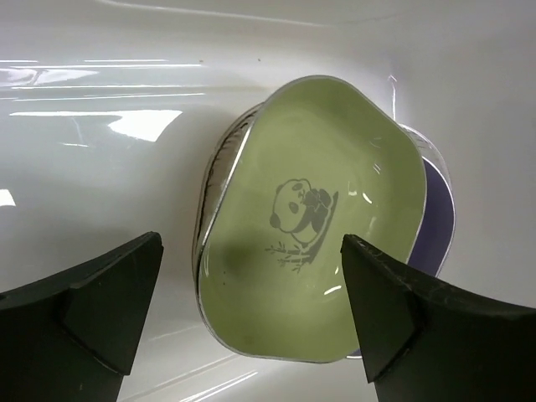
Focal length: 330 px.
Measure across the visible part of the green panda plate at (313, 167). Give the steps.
Actual size ≈ 15.1 cm
Edge pixels: (284, 359), (335, 78)
Apparent size = √((335 - 284)² + (359 - 78)²) = 286 px
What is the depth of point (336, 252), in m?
0.219
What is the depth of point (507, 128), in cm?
25.2
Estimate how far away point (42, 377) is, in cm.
7.3
